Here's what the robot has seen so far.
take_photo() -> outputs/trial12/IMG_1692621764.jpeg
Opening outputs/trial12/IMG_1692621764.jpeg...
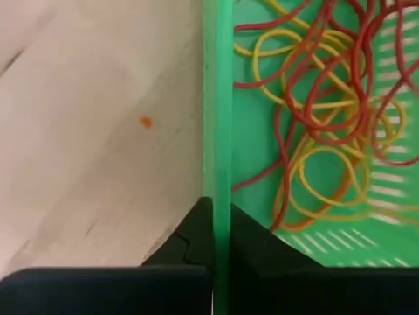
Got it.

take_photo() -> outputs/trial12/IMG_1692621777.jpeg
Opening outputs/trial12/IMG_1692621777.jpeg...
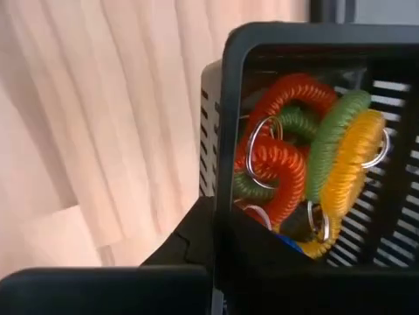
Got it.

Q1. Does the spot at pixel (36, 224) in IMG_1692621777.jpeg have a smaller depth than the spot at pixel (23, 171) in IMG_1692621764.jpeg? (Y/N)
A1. N.

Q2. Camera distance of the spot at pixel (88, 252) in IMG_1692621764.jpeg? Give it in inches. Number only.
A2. 4.8

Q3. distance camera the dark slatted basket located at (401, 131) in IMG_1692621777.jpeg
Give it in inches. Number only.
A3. 6.7

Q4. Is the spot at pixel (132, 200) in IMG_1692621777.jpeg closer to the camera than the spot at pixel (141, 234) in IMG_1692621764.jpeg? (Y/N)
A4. N.

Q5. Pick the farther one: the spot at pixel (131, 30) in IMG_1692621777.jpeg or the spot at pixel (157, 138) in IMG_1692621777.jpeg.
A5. spot at pixel (157, 138) in IMG_1692621777.jpeg

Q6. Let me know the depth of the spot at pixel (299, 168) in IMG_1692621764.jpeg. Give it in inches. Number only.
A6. 5.7

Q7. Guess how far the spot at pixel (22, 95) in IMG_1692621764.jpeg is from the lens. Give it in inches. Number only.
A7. 4.2

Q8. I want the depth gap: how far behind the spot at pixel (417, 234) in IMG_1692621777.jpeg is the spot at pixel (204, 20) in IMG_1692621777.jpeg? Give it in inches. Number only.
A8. 2.7

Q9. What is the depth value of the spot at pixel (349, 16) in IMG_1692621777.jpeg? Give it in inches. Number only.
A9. 11.1

